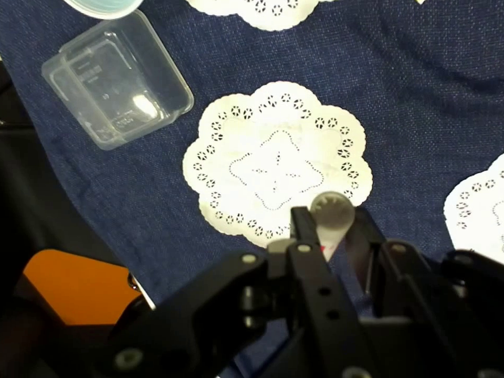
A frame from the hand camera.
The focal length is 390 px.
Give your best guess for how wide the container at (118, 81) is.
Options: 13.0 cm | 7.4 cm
13.0 cm
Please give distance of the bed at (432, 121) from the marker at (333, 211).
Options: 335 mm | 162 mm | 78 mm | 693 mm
335 mm
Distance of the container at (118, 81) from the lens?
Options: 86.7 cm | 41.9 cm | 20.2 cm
41.9 cm
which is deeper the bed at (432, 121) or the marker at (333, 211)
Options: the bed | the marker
the bed
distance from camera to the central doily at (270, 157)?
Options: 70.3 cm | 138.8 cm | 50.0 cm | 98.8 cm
50.0 cm
